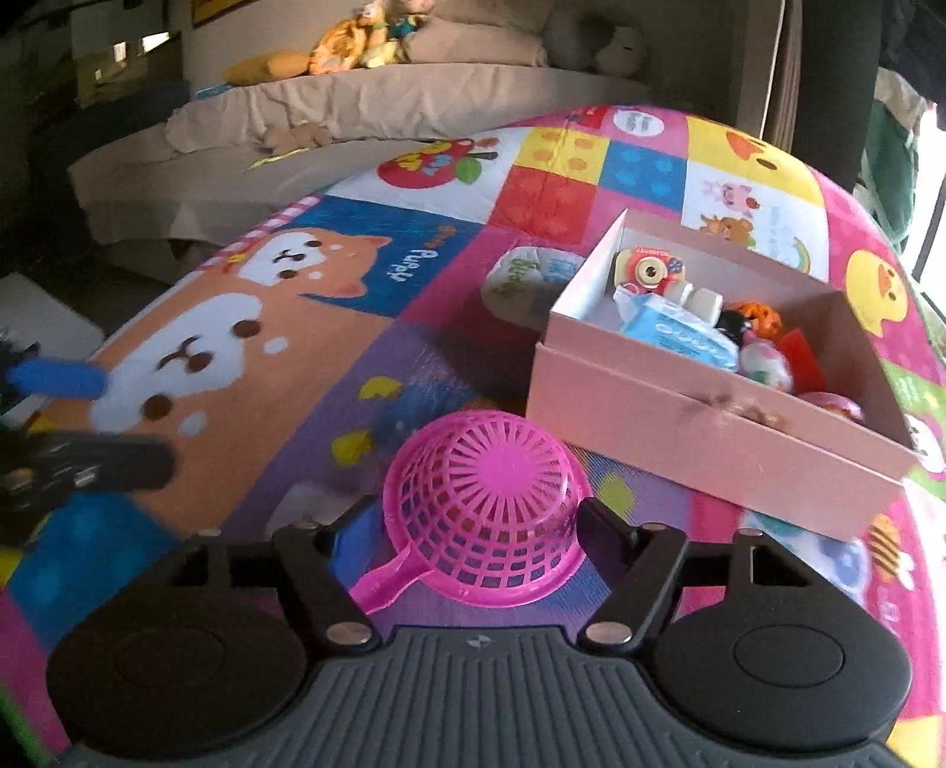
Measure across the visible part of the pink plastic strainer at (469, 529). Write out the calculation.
True span ≈ 5.8 cm
Edge pixels: (465, 411), (473, 605)
Span in pixels = √((473 − 465)² + (605 − 411)²) = 194 px
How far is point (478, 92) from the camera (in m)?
1.068
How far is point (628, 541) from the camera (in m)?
0.091
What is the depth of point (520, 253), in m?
0.386
